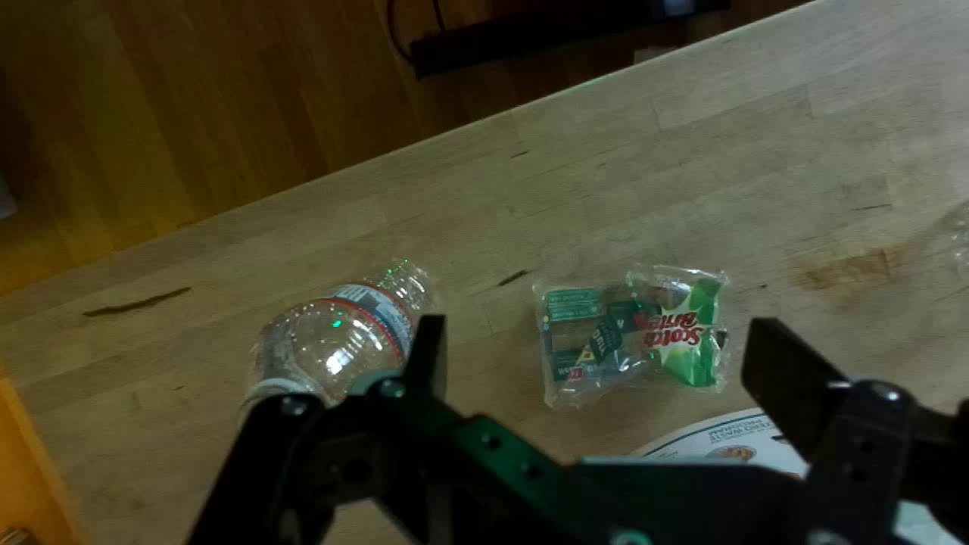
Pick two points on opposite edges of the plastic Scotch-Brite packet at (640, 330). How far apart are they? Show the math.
Physical span ≈ 11.6 cm
Opposite edges: (541, 345), (718, 319)
Span in the image = √((718 − 541)² + (345 − 319)²) = 179 px
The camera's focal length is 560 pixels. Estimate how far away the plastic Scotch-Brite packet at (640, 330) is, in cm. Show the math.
Distance from the camera = focal length × physical span / span in the image = 560 × 11.6 / 179 = 36.3 cm
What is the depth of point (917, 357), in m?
0.372
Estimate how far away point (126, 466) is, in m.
0.415
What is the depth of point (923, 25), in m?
0.334
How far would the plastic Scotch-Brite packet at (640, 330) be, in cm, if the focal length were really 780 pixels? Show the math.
Distance from the camera = focal length × physical span / span in the image = 780 × 11.6 / 179 = 50.5 cm
